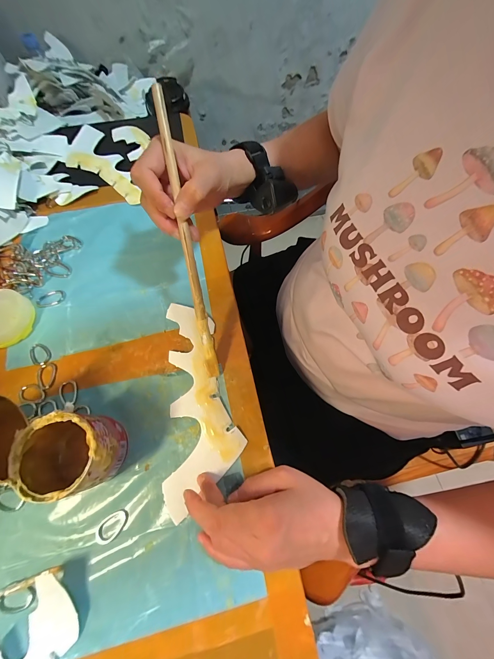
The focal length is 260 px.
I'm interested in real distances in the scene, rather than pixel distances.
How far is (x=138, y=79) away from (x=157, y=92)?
25.6 cm

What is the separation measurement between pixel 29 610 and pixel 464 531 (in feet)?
1.22

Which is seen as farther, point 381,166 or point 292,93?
point 292,93

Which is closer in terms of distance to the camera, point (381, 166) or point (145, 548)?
point (381, 166)

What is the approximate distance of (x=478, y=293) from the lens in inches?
6.53

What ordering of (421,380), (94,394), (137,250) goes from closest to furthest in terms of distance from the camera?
(421,380), (94,394), (137,250)

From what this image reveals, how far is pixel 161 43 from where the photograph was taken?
75.0cm

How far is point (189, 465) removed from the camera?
10.50 inches

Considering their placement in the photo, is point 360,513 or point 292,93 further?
point 292,93

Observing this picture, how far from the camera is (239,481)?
10.36 inches

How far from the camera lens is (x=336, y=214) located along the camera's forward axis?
0.23 meters

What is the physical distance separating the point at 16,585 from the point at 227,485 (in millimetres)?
191

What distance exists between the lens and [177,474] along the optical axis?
26.3cm

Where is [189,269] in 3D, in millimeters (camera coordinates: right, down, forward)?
(-57, -60, 260)

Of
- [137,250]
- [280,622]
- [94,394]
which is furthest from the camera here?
[137,250]

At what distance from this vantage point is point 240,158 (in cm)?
30.2

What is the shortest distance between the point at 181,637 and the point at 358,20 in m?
1.22

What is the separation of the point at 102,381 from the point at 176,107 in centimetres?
60.0

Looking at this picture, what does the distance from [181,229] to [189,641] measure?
360 mm

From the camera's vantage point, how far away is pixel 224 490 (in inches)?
10.40

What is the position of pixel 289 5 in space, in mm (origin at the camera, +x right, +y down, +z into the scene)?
(98, -746, 600)

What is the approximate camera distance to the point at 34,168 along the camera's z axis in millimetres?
407

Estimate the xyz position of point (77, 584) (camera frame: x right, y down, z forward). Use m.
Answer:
(-0.149, 0.224, 0.229)
